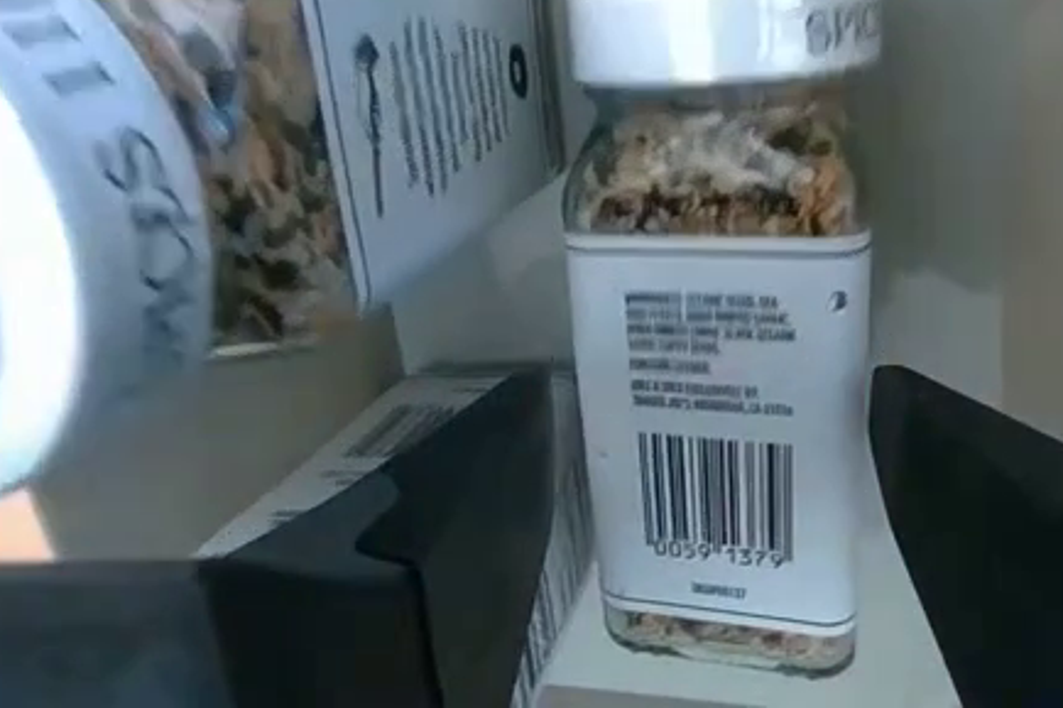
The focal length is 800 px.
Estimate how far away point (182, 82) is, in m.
0.066
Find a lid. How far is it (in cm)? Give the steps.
Position in the image: (753, 23)
Opposite edges: (572, 32), (877, 17)
Apparent size = √((877 - 572)² + (32 - 17)²) = 305 px
Physical size ≈ 3.9 cm
Distance = focal length × physical size / apparent size = 800 × 3.9 / 305 = 10.2 cm
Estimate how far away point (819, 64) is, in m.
0.097
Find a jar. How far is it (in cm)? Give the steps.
Position in the image: (713, 214)
Opposite edges: (573, 312), (865, 319)
Apparent size = √((865 - 573)² + (319 - 312)²) = 292 px
Physical size ≈ 3.8 cm
Distance = focal length × physical size / apparent size = 800 × 3.8 / 292 = 10.4 cm
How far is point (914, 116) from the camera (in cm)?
13.4
